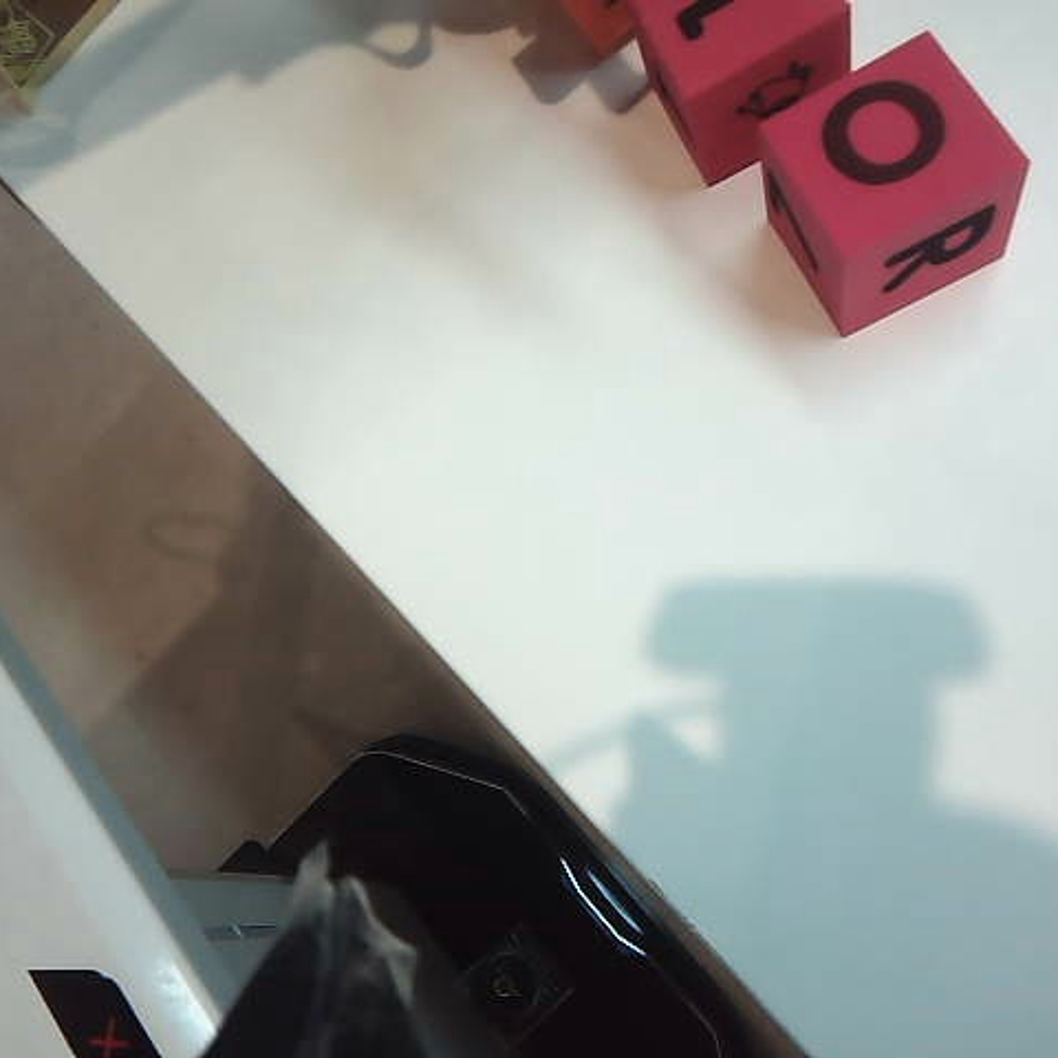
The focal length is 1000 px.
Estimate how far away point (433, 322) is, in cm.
36.8
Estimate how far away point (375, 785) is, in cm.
99.2
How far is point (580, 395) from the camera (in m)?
0.34
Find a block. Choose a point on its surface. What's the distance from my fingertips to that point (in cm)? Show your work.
Where the fingertips would meet: pixel (335, 916), depth ~ 9.6 cm
Block: pixel (893, 175), depth ~ 26.7 cm
Ahead = object depth - fingertip depth = 26.7 - 9.6 = 17.1 cm
Right of the fingertips ~ 13.2 cm
Down from the fingertips ~ -13.0 cm
Distance = sqrt(ahead**2 + right**2 + down**2) = sqrt(17.1**2 + 13.2**2 + (-13.0)**2) = 25.2 cm
